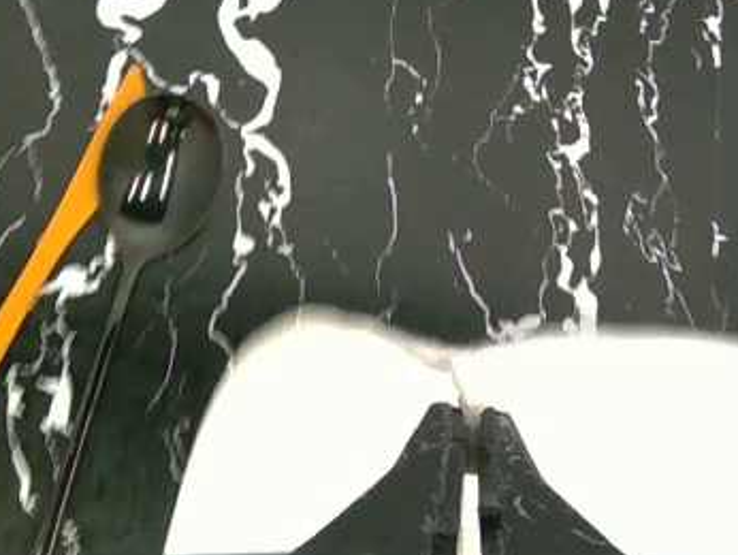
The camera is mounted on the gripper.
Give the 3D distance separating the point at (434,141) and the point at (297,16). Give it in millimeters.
Around 69 millimeters

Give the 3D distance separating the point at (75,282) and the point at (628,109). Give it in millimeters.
Around 238 millimeters

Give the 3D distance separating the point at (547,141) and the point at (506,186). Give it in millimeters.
Around 30 millimeters

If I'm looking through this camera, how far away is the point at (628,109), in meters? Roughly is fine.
Around 0.37 meters

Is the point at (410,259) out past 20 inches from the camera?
Nope

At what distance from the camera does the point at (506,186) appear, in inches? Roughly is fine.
Around 13 inches

